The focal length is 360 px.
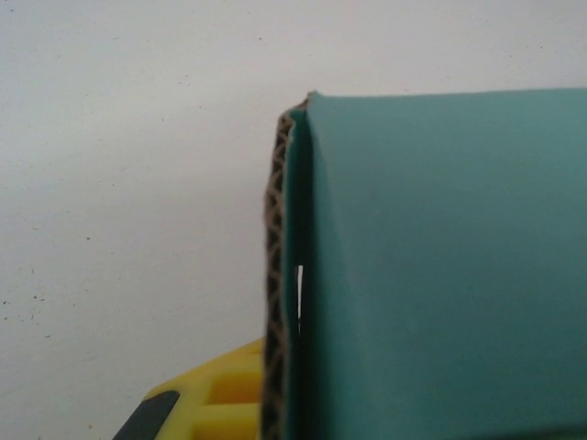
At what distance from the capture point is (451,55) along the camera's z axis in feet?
0.734

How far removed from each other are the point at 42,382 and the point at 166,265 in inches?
2.08

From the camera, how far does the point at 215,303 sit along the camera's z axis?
0.431 ft

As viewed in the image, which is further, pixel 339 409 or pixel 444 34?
pixel 444 34

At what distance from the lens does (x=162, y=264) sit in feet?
0.453

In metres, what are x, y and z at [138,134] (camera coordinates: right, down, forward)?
(-0.073, -0.041, 0.172)

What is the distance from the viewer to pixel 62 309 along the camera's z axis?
127 mm

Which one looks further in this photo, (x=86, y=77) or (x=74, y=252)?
(x=86, y=77)

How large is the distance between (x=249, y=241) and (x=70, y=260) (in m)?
0.069

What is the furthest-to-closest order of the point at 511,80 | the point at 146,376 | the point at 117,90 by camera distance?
the point at 511,80, the point at 117,90, the point at 146,376

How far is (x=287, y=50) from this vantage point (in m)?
0.215

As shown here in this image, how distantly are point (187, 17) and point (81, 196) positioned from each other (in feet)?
0.468

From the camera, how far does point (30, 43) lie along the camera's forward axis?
204 mm

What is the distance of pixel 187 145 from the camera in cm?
17.1

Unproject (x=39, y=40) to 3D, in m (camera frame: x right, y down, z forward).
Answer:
(-0.145, -0.104, 0.206)

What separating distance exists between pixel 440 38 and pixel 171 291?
227mm

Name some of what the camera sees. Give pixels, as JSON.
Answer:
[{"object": "box", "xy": [440, 276]}]

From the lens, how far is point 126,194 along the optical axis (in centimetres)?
15.4
